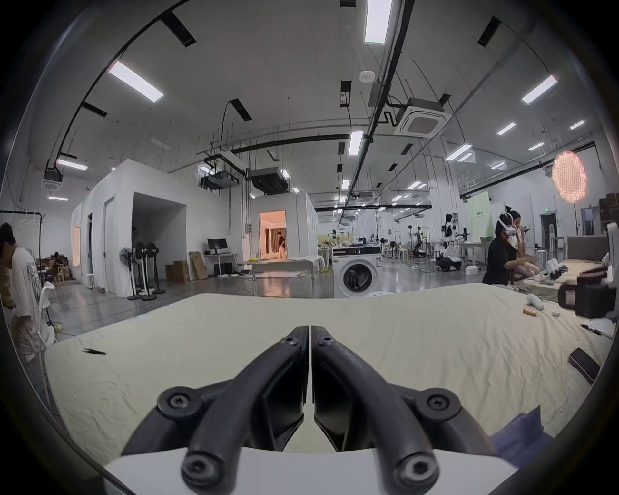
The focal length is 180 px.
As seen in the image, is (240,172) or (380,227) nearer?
(240,172)

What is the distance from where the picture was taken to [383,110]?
4.32 metres

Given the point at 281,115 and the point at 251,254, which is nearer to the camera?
the point at 281,115

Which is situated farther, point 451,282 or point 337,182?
point 337,182

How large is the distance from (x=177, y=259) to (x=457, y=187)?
33.834 ft

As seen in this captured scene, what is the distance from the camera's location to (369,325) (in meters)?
0.62

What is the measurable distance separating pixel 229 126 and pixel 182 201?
3.12 metres

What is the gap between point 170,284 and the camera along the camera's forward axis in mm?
4053

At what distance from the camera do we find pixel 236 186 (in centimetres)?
645.9

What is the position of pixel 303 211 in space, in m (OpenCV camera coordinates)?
(-0.256, -1.442, 7.050)

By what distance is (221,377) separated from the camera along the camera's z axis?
33.6 cm

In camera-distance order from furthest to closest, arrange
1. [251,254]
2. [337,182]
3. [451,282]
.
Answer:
1. [337,182]
2. [251,254]
3. [451,282]

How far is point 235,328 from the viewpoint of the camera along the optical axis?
2.069ft

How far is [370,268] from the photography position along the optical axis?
6.749 ft

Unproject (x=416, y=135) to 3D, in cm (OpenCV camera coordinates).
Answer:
(239.2, -253.0, 314.0)

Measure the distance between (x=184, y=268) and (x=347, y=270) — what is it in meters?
4.65

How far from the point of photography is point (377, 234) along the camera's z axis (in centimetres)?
771.0

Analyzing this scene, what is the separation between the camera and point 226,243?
646.1cm

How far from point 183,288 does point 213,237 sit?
256.7cm

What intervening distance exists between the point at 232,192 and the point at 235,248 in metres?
2.19

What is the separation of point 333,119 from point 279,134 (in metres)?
2.04

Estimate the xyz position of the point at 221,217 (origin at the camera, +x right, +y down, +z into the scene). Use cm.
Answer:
(-337.0, -115.5, 636.7)

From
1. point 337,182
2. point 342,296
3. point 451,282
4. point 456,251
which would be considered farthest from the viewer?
point 337,182
